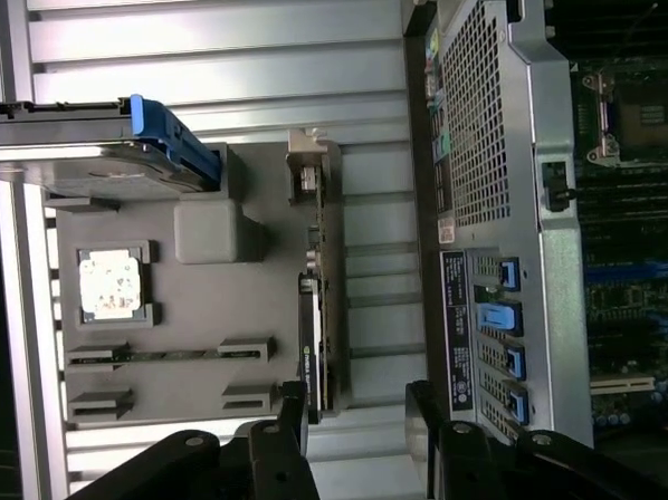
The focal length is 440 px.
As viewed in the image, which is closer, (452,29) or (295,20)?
(452,29)

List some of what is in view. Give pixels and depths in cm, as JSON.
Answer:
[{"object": "gpu", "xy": [320, 291], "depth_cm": 26.3}]

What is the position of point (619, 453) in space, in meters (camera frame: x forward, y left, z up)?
(0.297, -0.198, -0.141)

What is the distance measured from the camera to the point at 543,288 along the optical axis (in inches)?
6.86

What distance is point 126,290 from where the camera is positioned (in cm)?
32.0

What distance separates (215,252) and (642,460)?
0.31 meters

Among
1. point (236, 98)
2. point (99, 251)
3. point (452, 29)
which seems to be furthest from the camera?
point (236, 98)

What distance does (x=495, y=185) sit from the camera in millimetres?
217

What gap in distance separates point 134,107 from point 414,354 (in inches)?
10.25

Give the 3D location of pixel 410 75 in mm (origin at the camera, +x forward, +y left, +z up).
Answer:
(329, -57, 130)

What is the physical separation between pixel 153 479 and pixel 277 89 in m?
0.31

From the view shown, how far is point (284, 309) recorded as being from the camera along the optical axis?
0.34 metres

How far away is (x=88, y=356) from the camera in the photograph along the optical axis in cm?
30.9

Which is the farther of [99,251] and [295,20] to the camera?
[295,20]

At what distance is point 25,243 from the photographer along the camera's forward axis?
33.8 cm

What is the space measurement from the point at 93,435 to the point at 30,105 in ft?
0.87

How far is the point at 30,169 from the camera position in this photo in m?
0.21

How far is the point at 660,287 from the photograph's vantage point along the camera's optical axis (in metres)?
0.33
